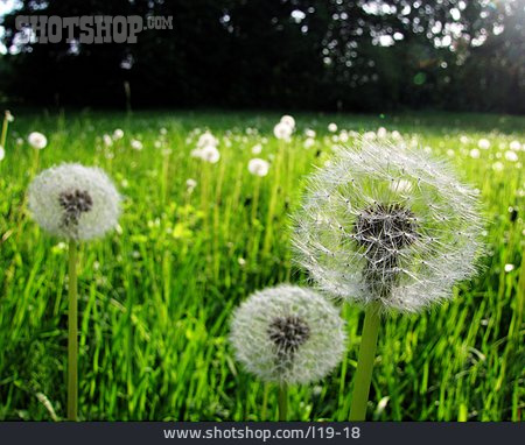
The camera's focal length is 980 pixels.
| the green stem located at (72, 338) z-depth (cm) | 46.2 |
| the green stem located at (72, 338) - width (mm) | 4 |
